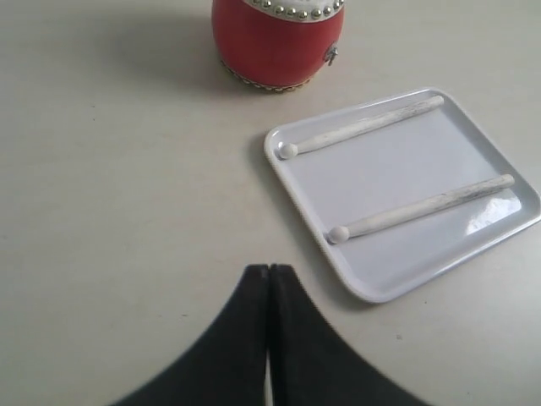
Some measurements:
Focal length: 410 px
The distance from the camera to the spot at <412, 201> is 41.7 cm.
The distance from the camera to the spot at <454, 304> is 36.6 cm.
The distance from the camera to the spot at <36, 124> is 37.6 cm.
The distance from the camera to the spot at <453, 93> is 53.0 cm.
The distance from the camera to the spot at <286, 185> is 38.6 cm.
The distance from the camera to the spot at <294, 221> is 37.7 cm.
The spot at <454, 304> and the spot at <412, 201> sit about 10.3 cm from each other.
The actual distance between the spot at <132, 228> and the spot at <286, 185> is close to 14.0 cm.
